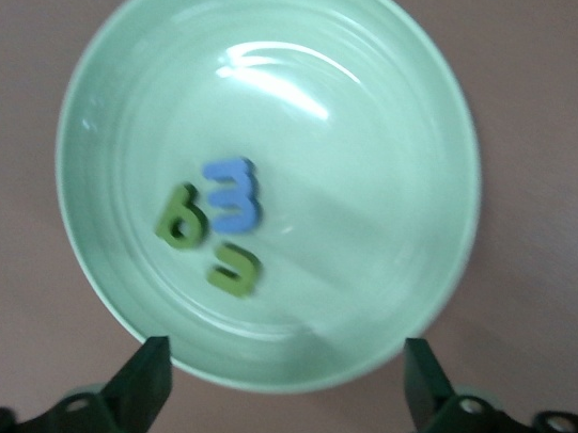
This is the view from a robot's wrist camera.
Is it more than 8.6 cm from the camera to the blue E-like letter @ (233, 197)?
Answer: yes
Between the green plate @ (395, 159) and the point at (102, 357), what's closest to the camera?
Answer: the green plate @ (395, 159)
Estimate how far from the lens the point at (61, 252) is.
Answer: 25.0 cm
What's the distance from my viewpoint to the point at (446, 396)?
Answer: 11.3 cm
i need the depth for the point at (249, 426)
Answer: 24.1 cm
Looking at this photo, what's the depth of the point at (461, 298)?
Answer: 19.9 cm
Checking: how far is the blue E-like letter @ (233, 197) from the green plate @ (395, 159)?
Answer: 8.2 cm
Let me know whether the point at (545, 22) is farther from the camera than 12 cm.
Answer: yes
